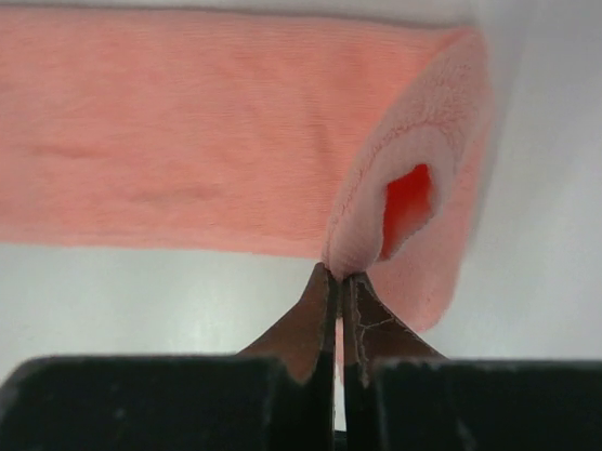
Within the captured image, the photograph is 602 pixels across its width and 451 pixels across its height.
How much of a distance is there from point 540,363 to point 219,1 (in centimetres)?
21.7

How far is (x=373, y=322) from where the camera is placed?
92 mm

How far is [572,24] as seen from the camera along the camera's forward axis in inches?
7.71

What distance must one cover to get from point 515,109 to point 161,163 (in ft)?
0.60

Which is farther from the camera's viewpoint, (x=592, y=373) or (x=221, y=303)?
(x=221, y=303)

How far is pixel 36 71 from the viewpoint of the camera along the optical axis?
236 millimetres

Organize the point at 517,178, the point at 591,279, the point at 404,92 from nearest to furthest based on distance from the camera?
the point at 404,92, the point at 517,178, the point at 591,279

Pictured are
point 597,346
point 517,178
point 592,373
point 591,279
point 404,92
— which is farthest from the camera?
point 597,346

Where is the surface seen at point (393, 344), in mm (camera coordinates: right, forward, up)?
(16, 81, -21)

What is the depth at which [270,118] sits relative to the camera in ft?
0.77

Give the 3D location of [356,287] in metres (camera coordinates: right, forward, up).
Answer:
(0.014, 0.116, -0.015)

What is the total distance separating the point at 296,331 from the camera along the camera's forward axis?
0.09 metres

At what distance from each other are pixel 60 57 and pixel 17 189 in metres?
0.08

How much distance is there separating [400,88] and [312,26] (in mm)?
50

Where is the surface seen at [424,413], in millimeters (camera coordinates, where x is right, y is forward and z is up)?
(8, 31, -13)

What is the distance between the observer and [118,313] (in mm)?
317

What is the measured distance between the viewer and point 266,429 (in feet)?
0.12

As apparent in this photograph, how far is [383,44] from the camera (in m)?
0.21

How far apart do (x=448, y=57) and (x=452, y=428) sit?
20.7 cm

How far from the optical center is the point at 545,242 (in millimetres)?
253

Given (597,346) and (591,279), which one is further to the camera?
(597,346)

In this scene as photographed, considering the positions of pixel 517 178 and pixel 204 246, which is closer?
pixel 517 178
